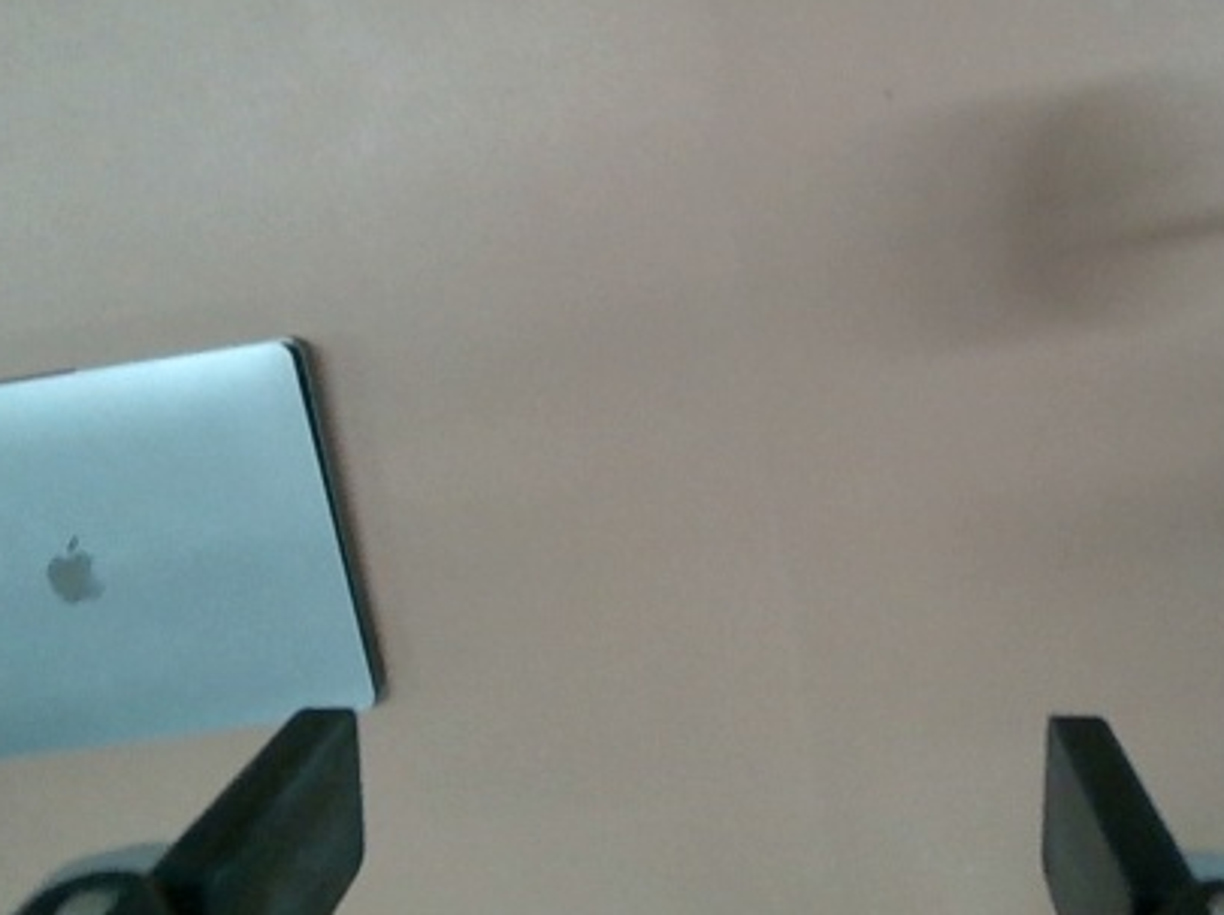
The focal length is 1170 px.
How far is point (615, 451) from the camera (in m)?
0.630
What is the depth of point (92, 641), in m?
0.645
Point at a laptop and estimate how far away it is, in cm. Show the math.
Location: (74, 560)
Endpoints: (57, 376), (111, 740)
Span in pixels = sqrt((111 - 57)^2 + (740 - 376)^2) = 368 px
Real span ≈ 20.9 cm
Distance from the camera = focal length * real span / span in pixels = 1170 * 20.9 / 368 = 66.4 cm
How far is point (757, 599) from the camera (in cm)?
63.9
